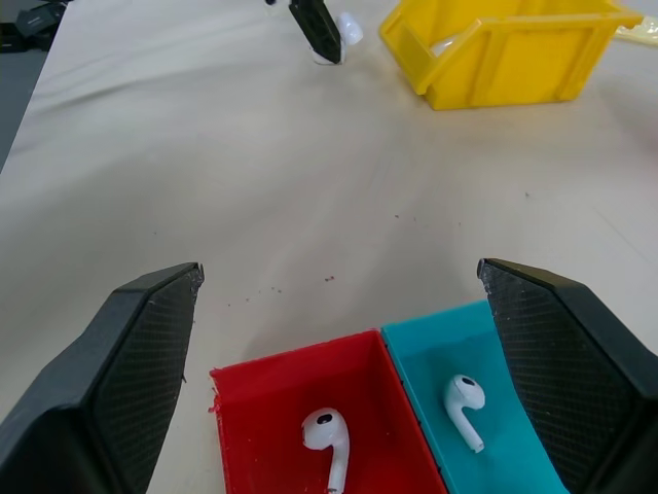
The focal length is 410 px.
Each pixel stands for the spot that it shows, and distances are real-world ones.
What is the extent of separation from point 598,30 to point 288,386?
1.182 ft

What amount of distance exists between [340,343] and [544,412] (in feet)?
0.330

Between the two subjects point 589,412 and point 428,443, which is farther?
point 428,443

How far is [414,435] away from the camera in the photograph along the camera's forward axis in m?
0.150

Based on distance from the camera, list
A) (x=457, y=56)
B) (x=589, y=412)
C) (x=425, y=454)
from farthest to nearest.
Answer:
(x=457, y=56) > (x=425, y=454) > (x=589, y=412)

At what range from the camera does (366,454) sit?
0.170 meters

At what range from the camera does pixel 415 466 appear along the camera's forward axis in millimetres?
155

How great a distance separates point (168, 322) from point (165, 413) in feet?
0.055

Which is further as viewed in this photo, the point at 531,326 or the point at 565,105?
the point at 565,105

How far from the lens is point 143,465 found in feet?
0.221

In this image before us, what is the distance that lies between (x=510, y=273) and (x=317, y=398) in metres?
0.121

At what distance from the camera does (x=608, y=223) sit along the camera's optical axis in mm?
272

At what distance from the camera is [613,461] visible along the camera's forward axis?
0.198 feet

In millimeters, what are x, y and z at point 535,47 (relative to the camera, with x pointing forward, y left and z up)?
(320, -170, 159)

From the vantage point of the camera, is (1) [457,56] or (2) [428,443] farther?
(1) [457,56]

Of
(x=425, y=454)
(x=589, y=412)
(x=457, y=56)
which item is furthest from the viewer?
(x=457, y=56)

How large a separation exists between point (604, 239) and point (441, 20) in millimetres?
268

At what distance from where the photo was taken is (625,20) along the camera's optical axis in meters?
0.319

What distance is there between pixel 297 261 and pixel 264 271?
0.067ft

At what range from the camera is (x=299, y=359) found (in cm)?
16.9

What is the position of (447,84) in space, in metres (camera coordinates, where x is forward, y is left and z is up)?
(0.330, -0.103, 0.132)

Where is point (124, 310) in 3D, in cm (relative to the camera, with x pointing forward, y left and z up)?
(7.0, 3.4, -1.1)

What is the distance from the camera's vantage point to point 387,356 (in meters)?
0.166
